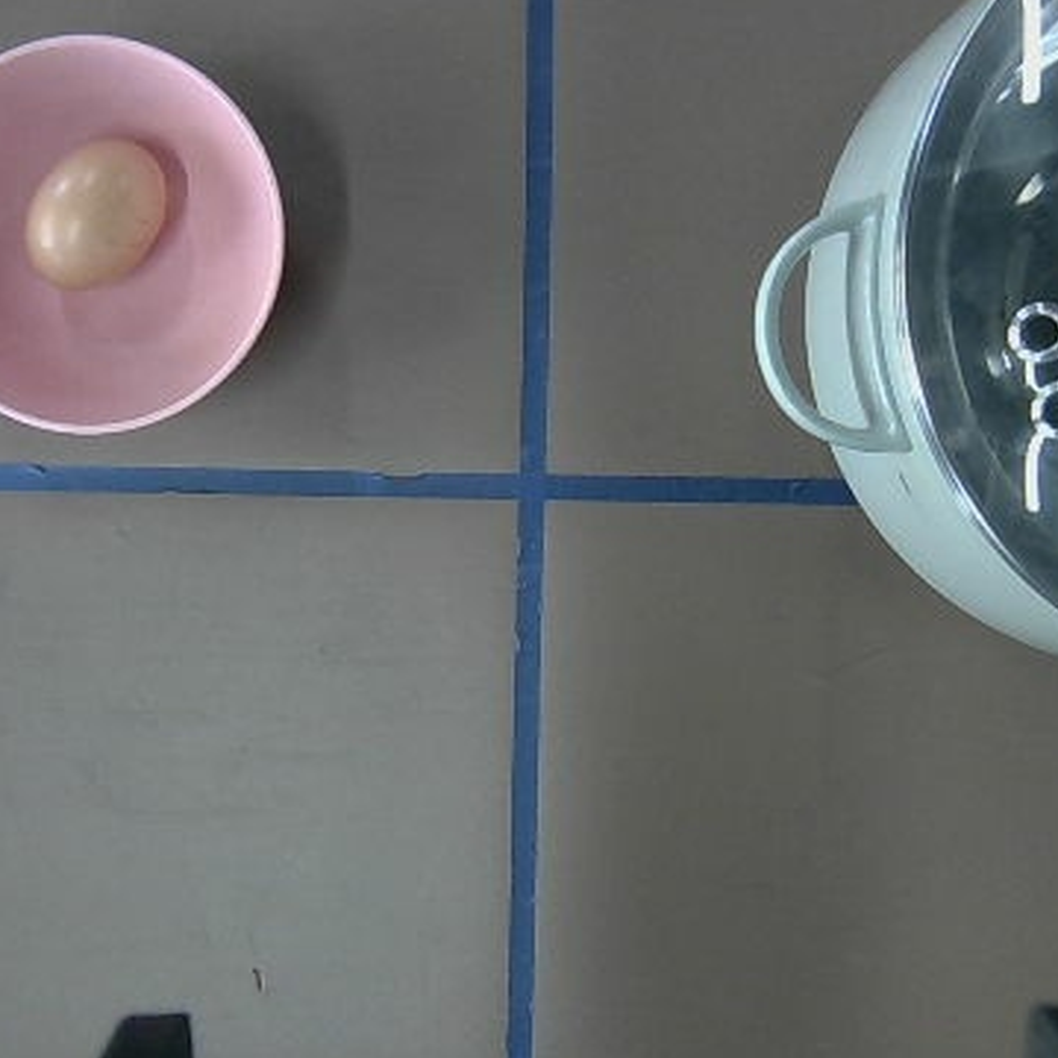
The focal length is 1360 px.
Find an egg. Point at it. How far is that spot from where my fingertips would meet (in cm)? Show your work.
Where the fingertips would meet: pixel (601, 1042), depth ≈ 16.0 cm
Egg: pixel (98, 210), depth ≈ 49.5 cm
Forward = object depth - fingertip depth = 49.5 - 16.0 = 33.5 cm
Right of the fingertips ≈ -15.8 cm
Down from the fingertips ≈ -18.1 cm
Total distance = √(forward² + right² + down²) = √(33.5² + (-15.8)² + (-18.1)²) = 41.2 cm
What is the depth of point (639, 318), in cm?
50.9
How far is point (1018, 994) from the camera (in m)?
0.52
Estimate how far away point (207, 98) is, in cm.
46.3
